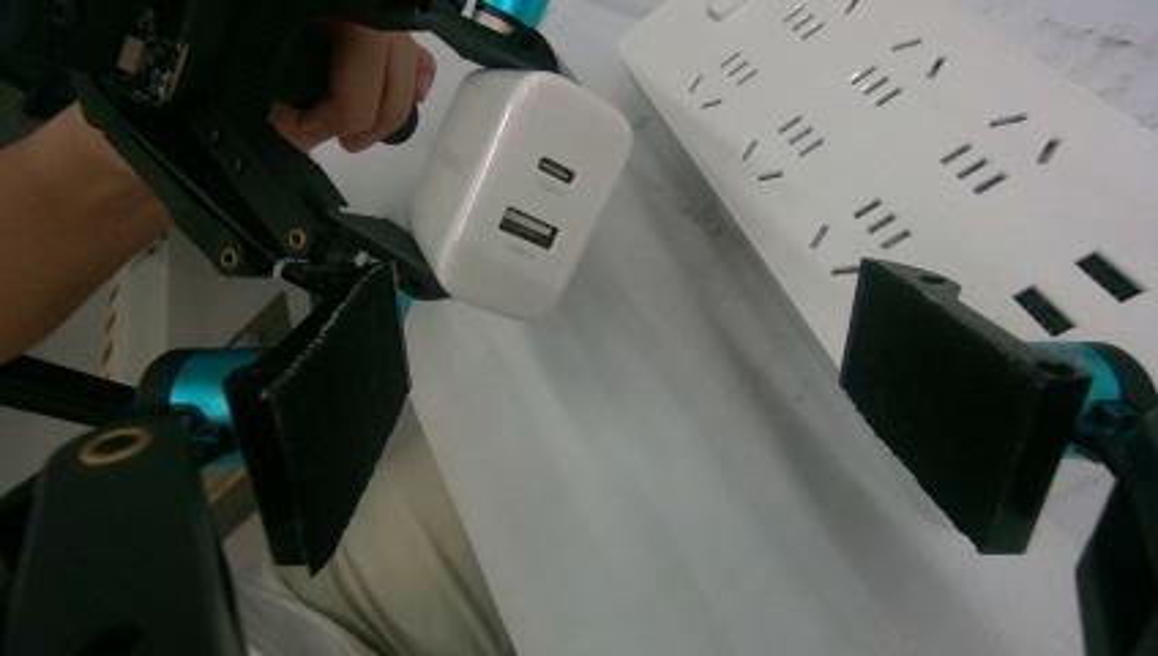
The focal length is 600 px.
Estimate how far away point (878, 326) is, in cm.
10.0
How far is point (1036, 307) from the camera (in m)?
0.131
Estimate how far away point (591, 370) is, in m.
0.224
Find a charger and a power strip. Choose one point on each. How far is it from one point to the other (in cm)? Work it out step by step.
Charger: pixel (523, 192), depth ≈ 11.9 cm
Power strip: pixel (932, 151), depth ≈ 16.0 cm
Offset in the image plane ≈ 10.9 cm
Depth offset = 16.0 − 11.9 = 4.1 cm
Total distance = √(offset in the image plane² + depth offset²) = √(10.9² + 4.1²) = 11.6 cm
